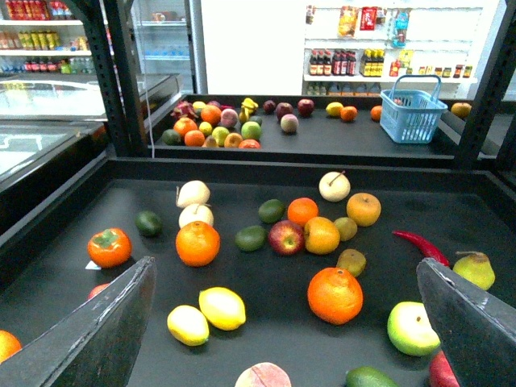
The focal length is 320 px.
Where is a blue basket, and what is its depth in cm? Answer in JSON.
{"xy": [412, 115], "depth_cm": 132.6}
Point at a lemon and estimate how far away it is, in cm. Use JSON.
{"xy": [223, 307], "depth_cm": 56.5}
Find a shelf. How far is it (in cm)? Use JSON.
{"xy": [271, 278], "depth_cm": 68.3}
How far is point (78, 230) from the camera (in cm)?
83.0
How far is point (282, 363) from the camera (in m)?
0.522
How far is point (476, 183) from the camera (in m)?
0.969
